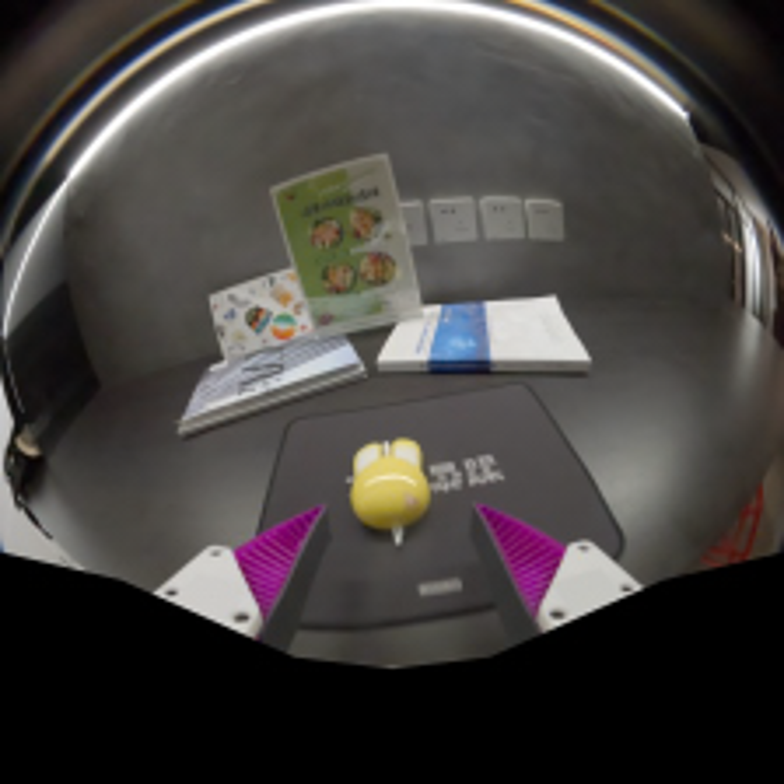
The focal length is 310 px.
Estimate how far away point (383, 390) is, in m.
0.406
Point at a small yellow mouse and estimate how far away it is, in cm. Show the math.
Position in the image: (390, 491)
Endpoints: (351, 491), (428, 491)
Apparent size = 428 - 351 = 77 px
Real size ~ 5.7 cm
Distance = focal length * real size / apparent size = 310 * 5.7 / 77 = 22.9 cm
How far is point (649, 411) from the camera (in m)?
0.274
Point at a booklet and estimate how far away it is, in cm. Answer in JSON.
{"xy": [344, 229], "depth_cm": 47.3}
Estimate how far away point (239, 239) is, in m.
0.535
